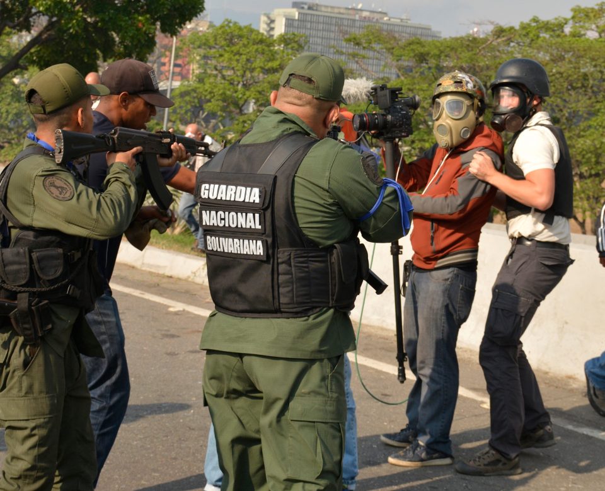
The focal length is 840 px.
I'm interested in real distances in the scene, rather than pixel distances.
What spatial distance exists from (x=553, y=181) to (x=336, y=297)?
6.13ft

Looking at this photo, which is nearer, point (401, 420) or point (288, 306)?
point (288, 306)

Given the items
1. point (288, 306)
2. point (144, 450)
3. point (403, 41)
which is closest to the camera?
point (288, 306)

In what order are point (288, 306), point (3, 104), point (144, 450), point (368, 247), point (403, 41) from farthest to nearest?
point (3, 104), point (403, 41), point (368, 247), point (144, 450), point (288, 306)

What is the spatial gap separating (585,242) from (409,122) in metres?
6.16

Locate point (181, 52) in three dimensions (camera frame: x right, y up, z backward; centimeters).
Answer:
(-502, 802, -3491)

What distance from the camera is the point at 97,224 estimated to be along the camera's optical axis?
123 inches

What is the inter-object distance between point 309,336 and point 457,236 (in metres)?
1.80

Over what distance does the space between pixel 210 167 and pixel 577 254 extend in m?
3.87

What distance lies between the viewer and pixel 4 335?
3.18 metres

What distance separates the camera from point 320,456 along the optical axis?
289cm

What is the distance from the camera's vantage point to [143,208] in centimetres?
389

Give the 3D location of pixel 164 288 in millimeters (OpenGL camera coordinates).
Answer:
(-1536, -483, -9328)

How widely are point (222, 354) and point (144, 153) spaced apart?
1.01m

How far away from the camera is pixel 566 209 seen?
4.53 m

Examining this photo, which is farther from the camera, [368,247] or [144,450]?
[368,247]

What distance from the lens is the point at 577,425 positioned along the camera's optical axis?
536 cm

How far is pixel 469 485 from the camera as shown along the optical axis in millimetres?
4426

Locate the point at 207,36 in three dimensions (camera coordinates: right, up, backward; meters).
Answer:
(-2.39, 5.26, -21.12)

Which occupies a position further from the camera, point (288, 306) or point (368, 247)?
point (368, 247)

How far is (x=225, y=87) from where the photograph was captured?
65.0 feet

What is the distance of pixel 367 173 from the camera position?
2.94 meters

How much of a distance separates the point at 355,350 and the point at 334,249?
49 centimetres
